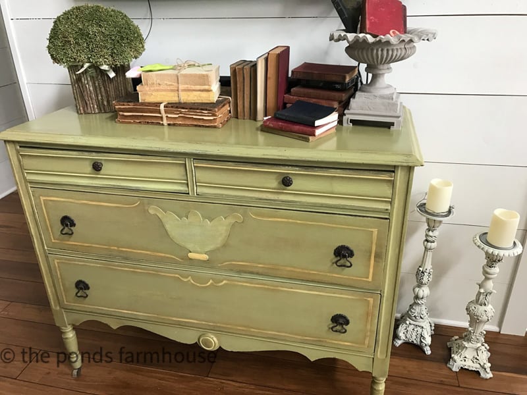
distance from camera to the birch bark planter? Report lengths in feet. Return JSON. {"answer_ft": 5.8}
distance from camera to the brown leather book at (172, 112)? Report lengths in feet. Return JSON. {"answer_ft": 5.5}
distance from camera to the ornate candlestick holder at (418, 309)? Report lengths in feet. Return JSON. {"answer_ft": 6.6}
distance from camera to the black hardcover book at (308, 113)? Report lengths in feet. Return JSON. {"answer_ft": 5.2}
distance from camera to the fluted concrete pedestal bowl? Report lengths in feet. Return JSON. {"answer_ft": 5.3}
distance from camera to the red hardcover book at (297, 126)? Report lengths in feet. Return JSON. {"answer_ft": 5.1}
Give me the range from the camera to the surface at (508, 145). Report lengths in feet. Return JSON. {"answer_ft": 6.2}
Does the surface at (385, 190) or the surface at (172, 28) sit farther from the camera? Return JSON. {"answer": "surface at (172, 28)"}
